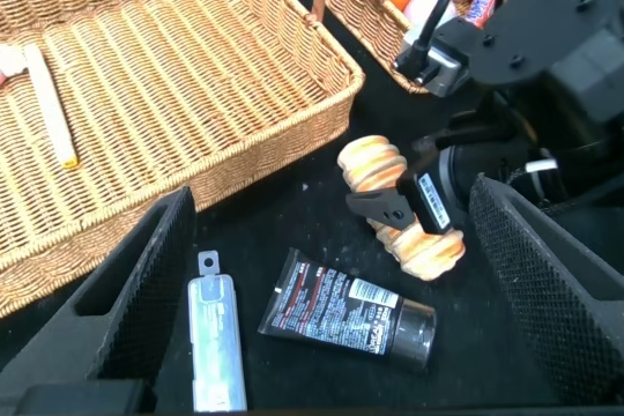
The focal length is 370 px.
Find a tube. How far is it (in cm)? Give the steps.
Location: (331, 310)
Endpoints: (274, 289), (428, 351)
Apparent size = √((428 − 274)² + (351 − 289)²) = 166 px
Real size ≈ 12.8 cm
Depth = focal length × real size / apparent size = 370 × 12.8 / 166 = 28.5 cm
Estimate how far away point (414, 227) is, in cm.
31.0
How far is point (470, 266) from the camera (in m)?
0.342
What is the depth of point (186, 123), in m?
0.375
